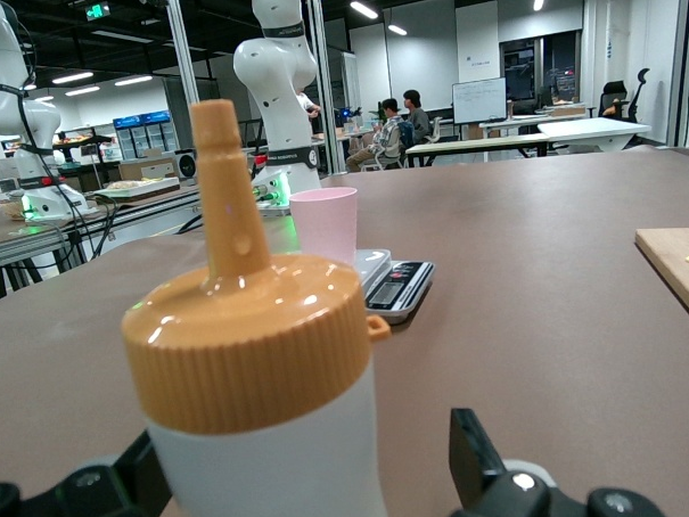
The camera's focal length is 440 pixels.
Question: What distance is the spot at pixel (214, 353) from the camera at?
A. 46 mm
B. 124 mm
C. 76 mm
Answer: C. 76 mm

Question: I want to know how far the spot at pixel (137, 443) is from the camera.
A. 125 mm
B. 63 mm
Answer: A. 125 mm

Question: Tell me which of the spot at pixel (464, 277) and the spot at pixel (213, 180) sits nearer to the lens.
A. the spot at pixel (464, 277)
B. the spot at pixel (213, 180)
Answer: B. the spot at pixel (213, 180)

